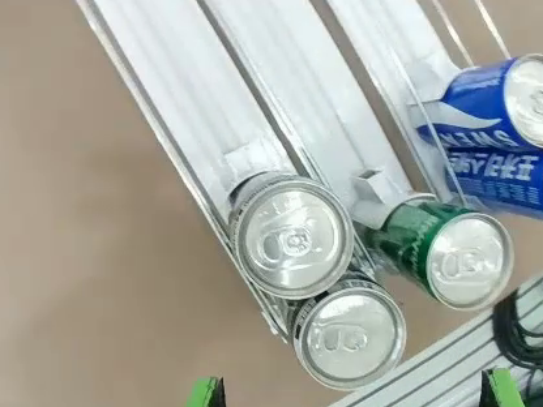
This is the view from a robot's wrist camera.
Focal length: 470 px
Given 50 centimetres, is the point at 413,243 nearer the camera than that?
Yes.
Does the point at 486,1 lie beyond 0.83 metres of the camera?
No.
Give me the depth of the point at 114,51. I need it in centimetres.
About 32.6 centimetres from the camera.
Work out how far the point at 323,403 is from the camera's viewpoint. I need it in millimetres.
It's about 373 millimetres away.
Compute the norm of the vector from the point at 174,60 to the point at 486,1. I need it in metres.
It's about 0.266 metres.
